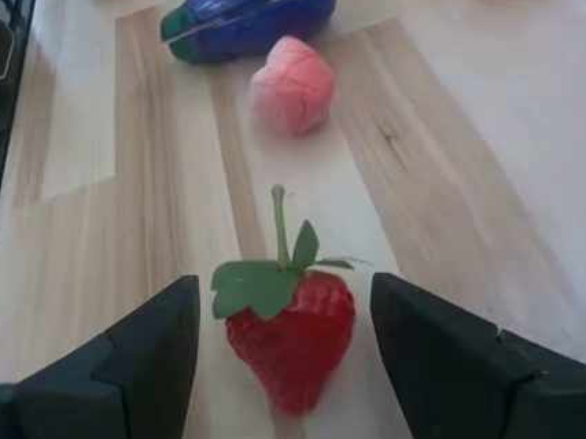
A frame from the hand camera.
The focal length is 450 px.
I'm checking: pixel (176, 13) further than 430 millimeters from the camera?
no
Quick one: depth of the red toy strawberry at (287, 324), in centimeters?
The distance from the camera to the red toy strawberry at (287, 324) is 10.1 centimeters.
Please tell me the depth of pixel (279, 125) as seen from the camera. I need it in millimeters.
The depth of pixel (279, 125) is 155 millimeters.
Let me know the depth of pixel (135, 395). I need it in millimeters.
Relative to the camera, pixel (135, 395) sits at a depth of 61 millimeters.
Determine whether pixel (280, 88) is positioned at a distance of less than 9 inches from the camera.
yes
